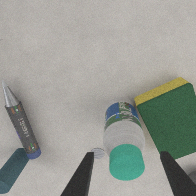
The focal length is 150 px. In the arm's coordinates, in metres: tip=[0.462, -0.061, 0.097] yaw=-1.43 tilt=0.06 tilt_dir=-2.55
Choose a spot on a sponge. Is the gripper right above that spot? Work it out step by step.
Sponge: pixel (173, 118)
Spot straight below the gripper: (127, 154)
Gap right in the picture ≈ 0.064 m
Gap up in the picture ≈ 0.002 m
Picture right, in the arm's axes = (cos(yaw), sin(yaw)) = (cos(-1.43), sin(-1.43)) = (0.140, -0.990)
Picture up, in the arm's axes = (-sin(yaw), cos(yaw)) = (0.990, 0.140)
Move = gap right × picture right + gap up × picture up = 0.064 × (0.140, -0.990) + 0.002 × (0.990, 0.140) = (0.011, -0.063) m
New position = tip + move = (0.462, -0.061) + (0.011, -0.063) = (0.473, -0.124) m
Distance to move = √(0.011² + (-0.063)²) = 0.064 m
Lined up (within 0.02 m)? 0.064 ≥ 0.02, so no
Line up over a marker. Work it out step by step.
Marker: pixel (21, 123)
Spot straight below the gripper: (127, 154)
Gap right in the picture ≈ -0.135 m
Gap up in the picture ≈ -0.009 m, ignoring height (the point only appears above the landing spot because of the viewpoint)
Picture right, in the arm's axes = (cos(yaw), sin(yaw)) = (cos(-1.43), sin(-1.43)) = (0.140, -0.990)
Picture up, in the arm's axes = (-sin(yaw), cos(yaw)) = (0.990, 0.140)
Move = gap right × picture right + gap up × picture up = -0.135 × (0.140, -0.990) + (-0.009) × (0.990, 0.140) = (-0.028, 0.132) m
New position = tip + move = (0.462, -0.061) + (-0.028, 0.132) = (0.434, 0.071) m
Distance to move = √((-0.028)² + 0.132²) = 0.135 m
Lined up before moving (within 0.02 m)? 0.135 ≥ 0.02, so no
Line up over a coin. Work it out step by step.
Coin: pixel (98, 153)
Spot straight below the gripper: (127, 154)
Gap right in the picture ≈ -0.038 m
Gap up in the picture ≈ -0.081 m
Picture right, in the arm's axes = (cos(yaw), sin(yaw)) = (cos(-1.43), sin(-1.43)) = (0.140, -0.990)
Picture up, in the arm's axes = (-sin(yaw), cos(yaw)) = (0.990, 0.140)
Move = gap right × picture right + gap up × picture up = -0.038 × (0.140, -0.990) + (-0.081) × (0.990, 0.140) = (-0.086, 0.026) m
New position = tip + move = (0.462, -0.061) + (-0.086, 0.026) = (0.376, -0.035) m
Distance to move = √((-0.086)² + 0.026²) = 0.090 m
Lined up before moving (within 0.02 m)? 0.090 ≥ 0.02, so no
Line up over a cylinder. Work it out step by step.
Cylinder: pixel (9, 172)
Spot straight below the gripper: (127, 154)
Gap right in the picture ≈ -0.151 m
Gap up in the picture ≈ -0.069 m
Picture right, in the arm's axes = (cos(yaw), sin(yaw)) = (cos(-1.43), sin(-1.43)) = (0.140, -0.990)
Picture up, in the arm's axes = (-sin(yaw), cos(yaw)) = (0.990, 0.140)
Move = gap right × picture right + gap up × picture up = -0.151 × (0.140, -0.990) + (-0.069) × (0.990, 0.140) = (-0.089, 0.140) m
New position = tip + move = (0.462, -0.061) + (-0.089, 0.140) = (0.373, 0.079) m
Distance to move = √((-0.089)² + 0.140²) = 0.166 m
Lined up before moving (within 0.02 m)? 0.166 ≥ 0.02, so no
